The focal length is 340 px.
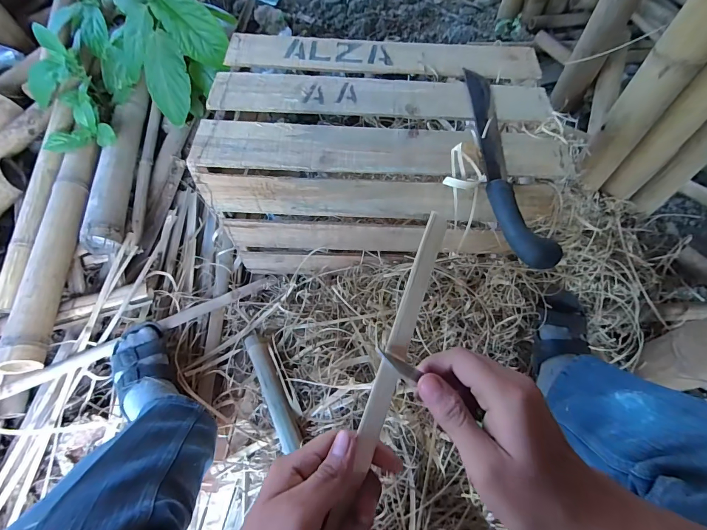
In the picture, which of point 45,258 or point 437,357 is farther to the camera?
point 45,258

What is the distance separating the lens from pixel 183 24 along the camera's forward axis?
0.80 meters

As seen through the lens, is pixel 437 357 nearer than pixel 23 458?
Yes

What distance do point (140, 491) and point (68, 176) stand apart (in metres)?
0.79

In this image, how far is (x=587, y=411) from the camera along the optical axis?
1.563 feet

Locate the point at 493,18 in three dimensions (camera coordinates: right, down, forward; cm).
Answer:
(54.2, -95.8, 131.6)

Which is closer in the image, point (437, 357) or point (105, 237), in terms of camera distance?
point (437, 357)

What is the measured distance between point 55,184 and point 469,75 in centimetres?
93.6

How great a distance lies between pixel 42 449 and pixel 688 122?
1.38 metres

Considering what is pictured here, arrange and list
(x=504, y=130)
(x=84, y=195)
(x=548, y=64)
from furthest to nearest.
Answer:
(x=548, y=64) > (x=84, y=195) > (x=504, y=130)

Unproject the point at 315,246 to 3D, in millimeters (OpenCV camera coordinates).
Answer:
(-77, -37, 696)

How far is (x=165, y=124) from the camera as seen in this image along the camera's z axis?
3.296ft

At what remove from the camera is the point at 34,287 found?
656 mm

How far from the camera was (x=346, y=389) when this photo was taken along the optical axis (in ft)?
2.17

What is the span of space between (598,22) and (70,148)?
1.42 metres

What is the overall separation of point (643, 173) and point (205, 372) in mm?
1075

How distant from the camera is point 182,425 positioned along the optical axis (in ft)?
1.72

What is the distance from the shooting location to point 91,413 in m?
0.68

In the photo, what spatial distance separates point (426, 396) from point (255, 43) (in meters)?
0.69

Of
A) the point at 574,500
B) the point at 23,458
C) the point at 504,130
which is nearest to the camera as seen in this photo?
the point at 574,500

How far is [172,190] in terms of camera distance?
0.94 m

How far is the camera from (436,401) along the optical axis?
21.9 cm

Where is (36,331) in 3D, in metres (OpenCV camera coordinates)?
(-0.602, 0.126, 0.643)
